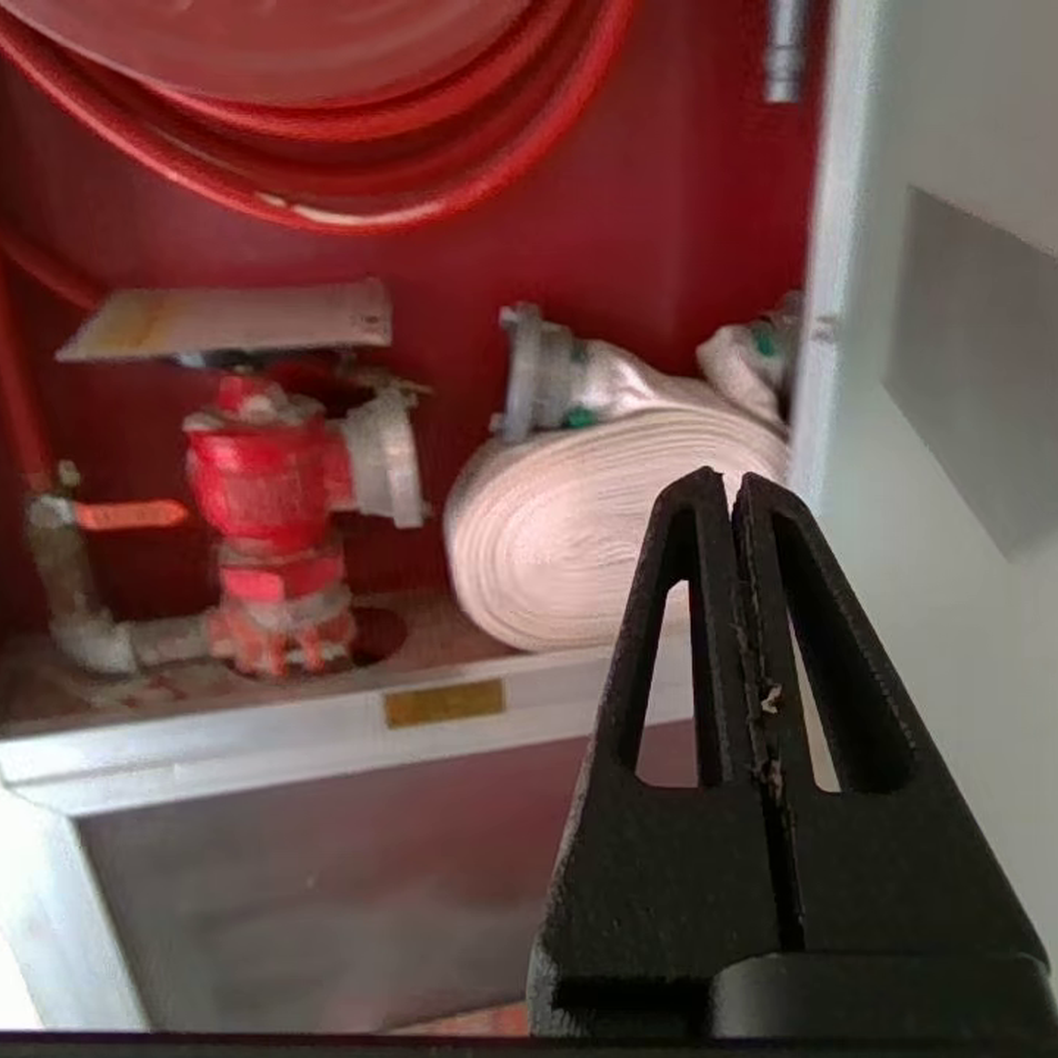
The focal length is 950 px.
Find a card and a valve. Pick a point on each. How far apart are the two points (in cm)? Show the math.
Card: pixel (228, 322), depth ≈ 64.5 cm
Valve: pixel (271, 487), depth ≈ 66.8 cm
Gap across the image ≈ 11.3 cm
Depth gap = 66.8 - 64.5 = 2.3 cm
Total distance = √(gap across the image² + depth gap²) = √(11.3² + 2.3²) = 11.5 cm
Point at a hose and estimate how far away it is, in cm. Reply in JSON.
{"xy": [585, 522], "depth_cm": 71.7}
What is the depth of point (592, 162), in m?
0.715
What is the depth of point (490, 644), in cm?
76.4
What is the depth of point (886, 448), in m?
0.616
